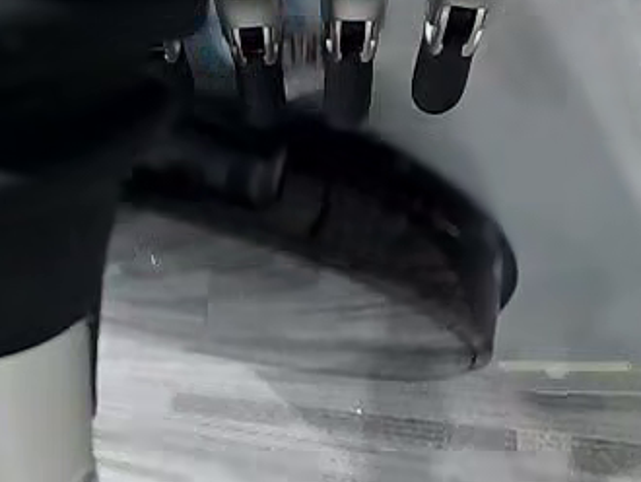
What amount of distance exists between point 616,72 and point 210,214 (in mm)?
187

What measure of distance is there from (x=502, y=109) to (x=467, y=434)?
490 mm

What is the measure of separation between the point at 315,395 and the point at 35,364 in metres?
0.726

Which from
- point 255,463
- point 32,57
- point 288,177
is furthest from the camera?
point 255,463

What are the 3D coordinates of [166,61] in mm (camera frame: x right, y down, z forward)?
(-36, -42, 144)

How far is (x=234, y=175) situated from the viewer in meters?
0.181

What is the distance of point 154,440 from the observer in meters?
0.897

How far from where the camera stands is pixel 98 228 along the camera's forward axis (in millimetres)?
62

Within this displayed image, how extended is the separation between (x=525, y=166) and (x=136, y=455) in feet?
2.715

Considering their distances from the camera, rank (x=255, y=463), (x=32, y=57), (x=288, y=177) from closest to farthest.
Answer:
(x=32, y=57) → (x=288, y=177) → (x=255, y=463)

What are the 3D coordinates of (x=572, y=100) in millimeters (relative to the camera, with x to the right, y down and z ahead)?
(91, -51, 231)

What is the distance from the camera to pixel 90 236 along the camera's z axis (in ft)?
0.199

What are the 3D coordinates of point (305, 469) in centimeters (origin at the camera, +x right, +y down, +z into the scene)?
(-1.8, 27.5, 72.9)

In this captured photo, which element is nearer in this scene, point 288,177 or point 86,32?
point 86,32

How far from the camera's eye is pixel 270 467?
75.7cm

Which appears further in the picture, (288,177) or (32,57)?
(288,177)

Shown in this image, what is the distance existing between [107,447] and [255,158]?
907 mm

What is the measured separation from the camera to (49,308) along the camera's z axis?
59 millimetres

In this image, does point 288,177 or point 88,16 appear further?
point 288,177

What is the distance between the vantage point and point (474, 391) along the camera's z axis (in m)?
0.649

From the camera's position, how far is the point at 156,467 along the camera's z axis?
0.871 meters

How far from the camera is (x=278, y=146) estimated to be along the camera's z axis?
0.598 ft

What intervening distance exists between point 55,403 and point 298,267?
0.156m
